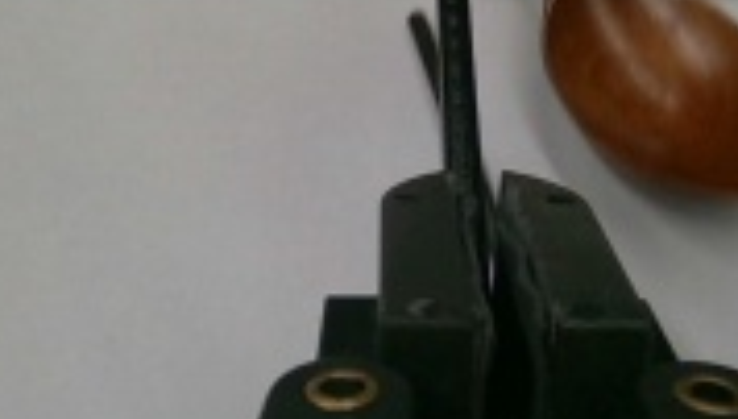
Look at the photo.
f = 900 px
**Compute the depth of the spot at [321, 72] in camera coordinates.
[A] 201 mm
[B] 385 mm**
A

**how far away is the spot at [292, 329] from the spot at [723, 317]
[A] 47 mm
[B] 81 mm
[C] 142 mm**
B

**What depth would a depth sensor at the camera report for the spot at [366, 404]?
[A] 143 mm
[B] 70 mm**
B

